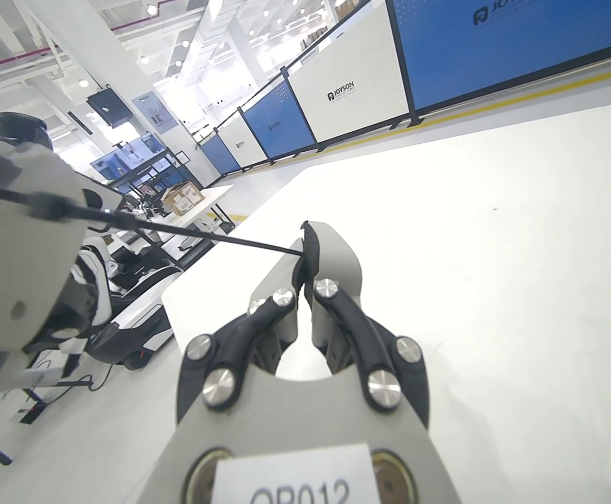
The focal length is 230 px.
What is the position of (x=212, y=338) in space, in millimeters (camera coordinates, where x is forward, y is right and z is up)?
(69, -32, -32)

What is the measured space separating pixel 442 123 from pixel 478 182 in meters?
2.108

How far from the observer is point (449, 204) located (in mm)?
291

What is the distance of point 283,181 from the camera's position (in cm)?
286.4

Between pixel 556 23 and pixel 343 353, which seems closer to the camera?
pixel 343 353

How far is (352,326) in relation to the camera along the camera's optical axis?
73mm

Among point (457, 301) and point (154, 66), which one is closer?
point (457, 301)

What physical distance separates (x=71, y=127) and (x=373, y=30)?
5060mm

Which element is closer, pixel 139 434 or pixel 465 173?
pixel 465 173

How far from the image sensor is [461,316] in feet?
0.609

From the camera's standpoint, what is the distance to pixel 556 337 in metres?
0.148

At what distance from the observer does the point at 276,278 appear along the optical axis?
95 millimetres

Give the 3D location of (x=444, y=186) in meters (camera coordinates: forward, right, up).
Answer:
(0.322, 0.199, 0.079)

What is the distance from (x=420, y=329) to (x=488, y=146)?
0.327 metres

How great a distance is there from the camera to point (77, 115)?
372.7 centimetres

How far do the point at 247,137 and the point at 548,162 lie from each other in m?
4.184

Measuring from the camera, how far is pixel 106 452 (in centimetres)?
107.0

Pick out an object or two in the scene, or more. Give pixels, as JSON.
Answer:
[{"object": "thin black zip tie", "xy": [192, 232]}]
